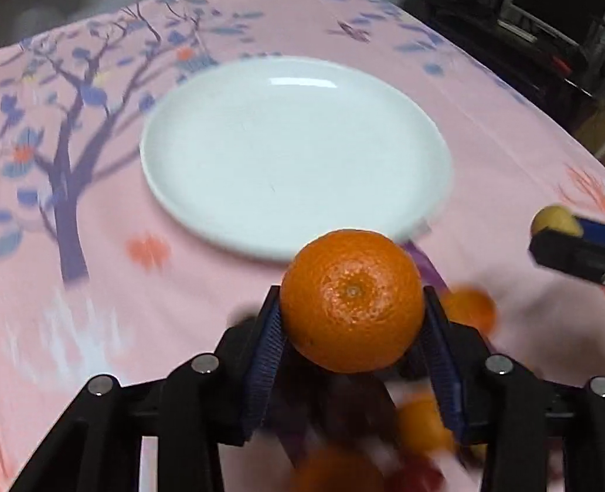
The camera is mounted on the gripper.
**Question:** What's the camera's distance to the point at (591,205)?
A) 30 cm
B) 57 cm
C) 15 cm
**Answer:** A)

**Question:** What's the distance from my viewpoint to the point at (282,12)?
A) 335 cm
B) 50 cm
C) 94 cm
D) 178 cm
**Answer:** B)

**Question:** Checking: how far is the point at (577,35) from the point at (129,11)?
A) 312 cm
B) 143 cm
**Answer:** B)

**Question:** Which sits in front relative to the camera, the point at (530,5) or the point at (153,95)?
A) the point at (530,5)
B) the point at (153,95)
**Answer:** B)

